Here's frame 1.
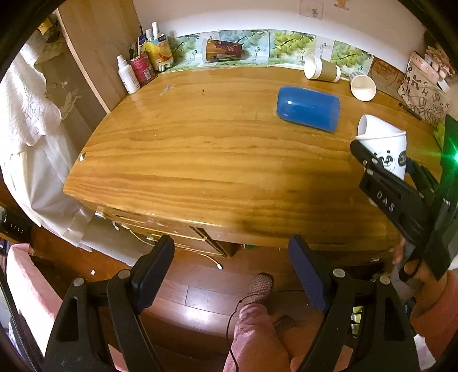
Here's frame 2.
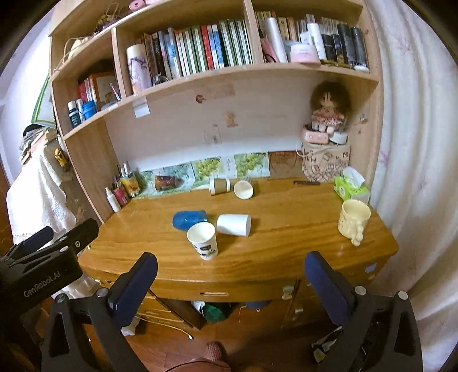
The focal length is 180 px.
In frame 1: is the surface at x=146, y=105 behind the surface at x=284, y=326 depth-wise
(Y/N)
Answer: N
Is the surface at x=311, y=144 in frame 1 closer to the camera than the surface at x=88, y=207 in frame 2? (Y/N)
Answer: Y
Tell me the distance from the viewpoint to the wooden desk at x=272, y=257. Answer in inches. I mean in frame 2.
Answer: 16.9
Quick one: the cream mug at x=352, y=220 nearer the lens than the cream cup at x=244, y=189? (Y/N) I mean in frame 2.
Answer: Y
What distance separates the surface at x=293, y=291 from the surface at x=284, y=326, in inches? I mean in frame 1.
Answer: 7.7
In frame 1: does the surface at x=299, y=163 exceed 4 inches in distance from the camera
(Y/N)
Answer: Y
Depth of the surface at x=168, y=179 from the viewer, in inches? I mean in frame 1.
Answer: 9.6
